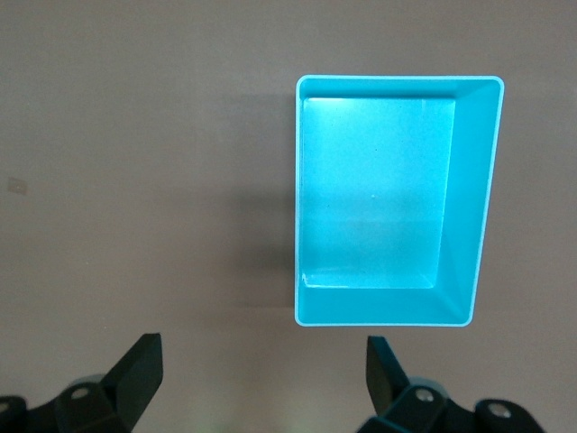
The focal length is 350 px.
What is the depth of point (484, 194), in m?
0.43
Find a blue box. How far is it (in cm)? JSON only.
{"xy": [395, 151], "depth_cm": 51.4}
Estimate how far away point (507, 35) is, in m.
0.47
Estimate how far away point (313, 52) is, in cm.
48.3
